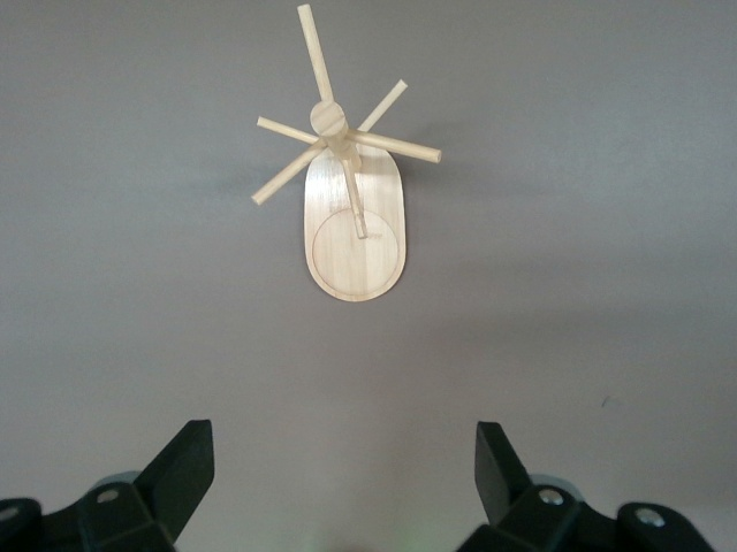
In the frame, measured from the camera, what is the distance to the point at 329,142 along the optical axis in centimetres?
32.5

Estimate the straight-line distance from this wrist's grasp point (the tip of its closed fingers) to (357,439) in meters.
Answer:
0.530

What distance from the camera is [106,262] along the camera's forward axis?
2.060 ft

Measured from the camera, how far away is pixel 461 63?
22.92 inches

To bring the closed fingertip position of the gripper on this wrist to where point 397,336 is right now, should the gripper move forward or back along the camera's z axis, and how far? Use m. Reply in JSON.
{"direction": "forward", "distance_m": 0.475}

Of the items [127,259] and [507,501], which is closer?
[507,501]

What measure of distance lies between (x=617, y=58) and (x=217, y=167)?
0.550 meters

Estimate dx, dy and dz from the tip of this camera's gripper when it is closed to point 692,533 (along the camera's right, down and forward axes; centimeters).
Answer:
(7.8, -0.9, -7.1)

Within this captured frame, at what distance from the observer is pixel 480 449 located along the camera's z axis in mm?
145

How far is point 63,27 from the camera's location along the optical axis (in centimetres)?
58.1

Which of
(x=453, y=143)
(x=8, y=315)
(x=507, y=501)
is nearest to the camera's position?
(x=507, y=501)

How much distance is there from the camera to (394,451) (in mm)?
666

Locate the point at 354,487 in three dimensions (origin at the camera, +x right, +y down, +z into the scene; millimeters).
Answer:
(-27, 314, 675)

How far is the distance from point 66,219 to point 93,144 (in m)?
0.112

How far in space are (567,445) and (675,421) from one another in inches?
6.36

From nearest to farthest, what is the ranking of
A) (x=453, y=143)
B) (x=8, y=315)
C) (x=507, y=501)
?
(x=507, y=501), (x=453, y=143), (x=8, y=315)

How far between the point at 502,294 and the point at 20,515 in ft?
1.947

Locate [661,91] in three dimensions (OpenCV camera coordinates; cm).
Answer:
(38.2, -25.0, 58.3)

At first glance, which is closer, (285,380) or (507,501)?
(507,501)

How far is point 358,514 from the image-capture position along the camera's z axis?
68.2cm

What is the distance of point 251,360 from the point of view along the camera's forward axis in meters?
0.648

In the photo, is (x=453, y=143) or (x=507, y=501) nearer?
(x=507, y=501)

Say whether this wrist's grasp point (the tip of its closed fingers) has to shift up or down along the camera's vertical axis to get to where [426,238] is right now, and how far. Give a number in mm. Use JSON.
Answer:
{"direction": "up", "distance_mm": 121}

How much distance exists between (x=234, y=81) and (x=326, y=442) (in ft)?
1.723

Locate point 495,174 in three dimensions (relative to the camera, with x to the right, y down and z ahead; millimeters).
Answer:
(167, -145, 603)

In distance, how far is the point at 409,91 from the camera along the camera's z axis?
58.9 cm

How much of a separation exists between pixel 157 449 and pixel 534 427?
0.568 meters
